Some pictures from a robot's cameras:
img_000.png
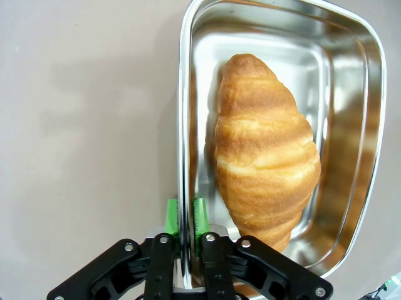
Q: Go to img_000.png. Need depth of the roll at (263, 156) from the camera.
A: 5 inches from the camera.
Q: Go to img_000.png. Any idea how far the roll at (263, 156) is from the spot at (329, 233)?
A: roughly 4 inches
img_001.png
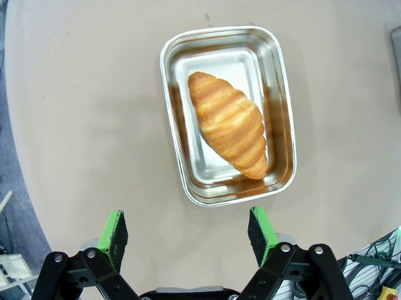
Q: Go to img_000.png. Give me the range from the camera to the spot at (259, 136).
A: Around 5 inches.
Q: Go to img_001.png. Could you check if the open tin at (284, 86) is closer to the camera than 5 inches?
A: No.
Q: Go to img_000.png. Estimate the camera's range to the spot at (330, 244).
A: Close to 6 inches.
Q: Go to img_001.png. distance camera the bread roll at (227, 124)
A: Somewhere near 10 inches.
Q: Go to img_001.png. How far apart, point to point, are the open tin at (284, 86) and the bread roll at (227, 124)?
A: Roughly 3 inches.
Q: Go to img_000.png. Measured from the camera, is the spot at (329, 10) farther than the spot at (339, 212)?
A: No.
